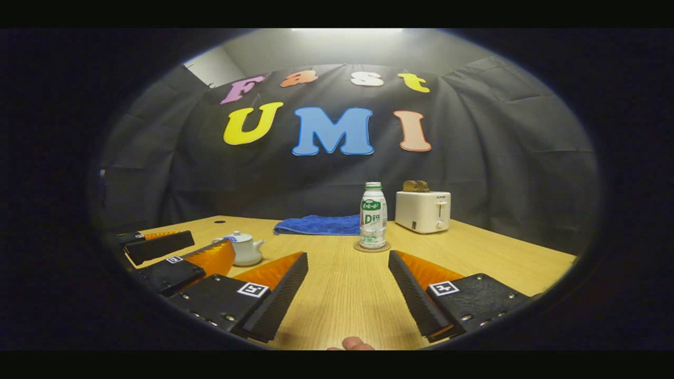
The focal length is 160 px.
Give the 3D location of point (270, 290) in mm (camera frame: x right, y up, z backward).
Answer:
(-41, -62, -76)

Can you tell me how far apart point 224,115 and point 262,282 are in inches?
41.47

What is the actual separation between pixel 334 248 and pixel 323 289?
0.185 meters

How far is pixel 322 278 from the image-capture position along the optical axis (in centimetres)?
24.4

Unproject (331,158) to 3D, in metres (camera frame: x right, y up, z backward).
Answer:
(-0.027, 0.222, -0.689)

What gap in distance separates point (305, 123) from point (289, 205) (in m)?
0.454

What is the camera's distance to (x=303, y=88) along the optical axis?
626 millimetres

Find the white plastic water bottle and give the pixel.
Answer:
(372, 216)

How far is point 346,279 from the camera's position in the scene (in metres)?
0.241

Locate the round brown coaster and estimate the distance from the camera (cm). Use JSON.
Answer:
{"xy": [372, 248], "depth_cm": 37.6}

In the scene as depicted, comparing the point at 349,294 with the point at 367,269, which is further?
the point at 367,269

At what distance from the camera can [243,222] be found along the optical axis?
63.3 centimetres

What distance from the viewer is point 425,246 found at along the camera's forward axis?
0.367 metres

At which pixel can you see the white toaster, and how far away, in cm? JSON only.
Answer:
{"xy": [423, 210], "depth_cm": 46.8}

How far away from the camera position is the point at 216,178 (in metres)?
0.674

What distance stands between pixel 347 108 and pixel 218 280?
0.832 m

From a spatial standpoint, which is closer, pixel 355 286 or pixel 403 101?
pixel 355 286

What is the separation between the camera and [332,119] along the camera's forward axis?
0.658 metres

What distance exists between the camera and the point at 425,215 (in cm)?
46.5

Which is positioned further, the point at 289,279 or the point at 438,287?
the point at 289,279

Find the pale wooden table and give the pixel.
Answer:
(490, 258)
